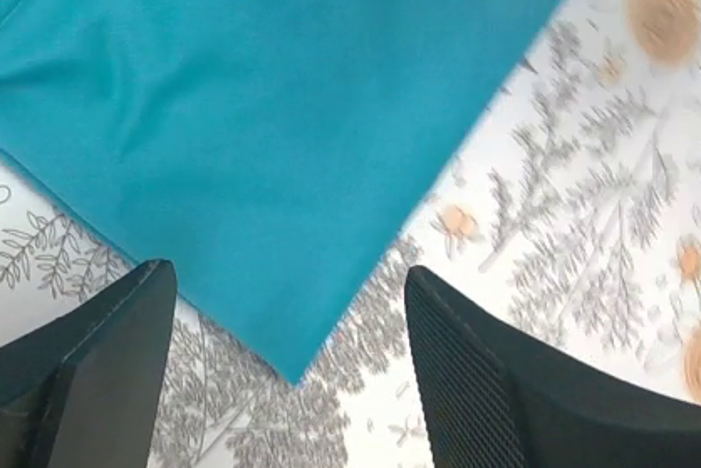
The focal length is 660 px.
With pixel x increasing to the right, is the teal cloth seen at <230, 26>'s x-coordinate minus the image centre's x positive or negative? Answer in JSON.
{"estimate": "negative"}
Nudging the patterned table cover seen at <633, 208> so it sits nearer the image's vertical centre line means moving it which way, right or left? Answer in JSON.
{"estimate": "left"}
